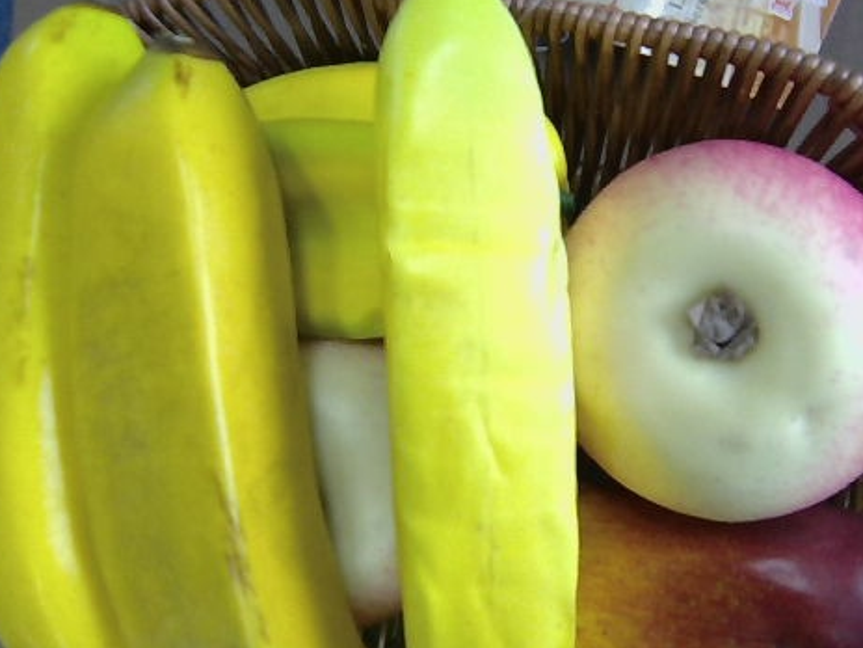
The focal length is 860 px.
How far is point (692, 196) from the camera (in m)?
0.17
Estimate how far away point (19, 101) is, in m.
0.18
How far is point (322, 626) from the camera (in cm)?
17.2
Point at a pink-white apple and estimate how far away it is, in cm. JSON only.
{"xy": [750, 300], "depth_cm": 15.9}
